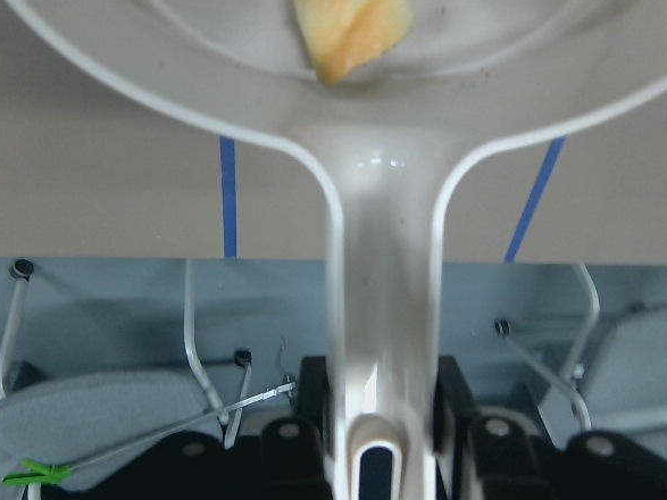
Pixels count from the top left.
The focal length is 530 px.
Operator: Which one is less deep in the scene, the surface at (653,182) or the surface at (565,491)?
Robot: surface at (565,491)
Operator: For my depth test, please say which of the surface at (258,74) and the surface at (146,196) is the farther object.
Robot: surface at (146,196)
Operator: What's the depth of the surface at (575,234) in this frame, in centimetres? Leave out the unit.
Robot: 46.0
